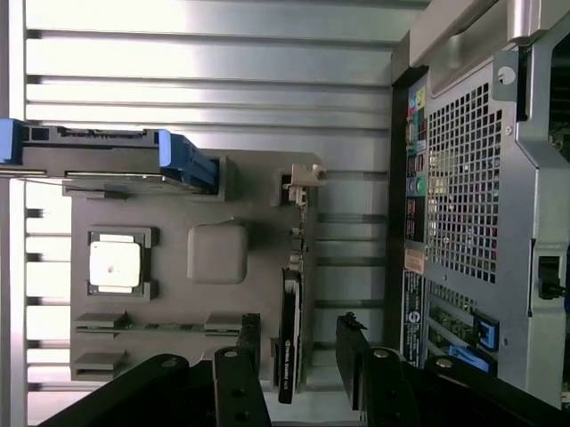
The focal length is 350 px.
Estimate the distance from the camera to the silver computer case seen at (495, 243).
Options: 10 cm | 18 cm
18 cm
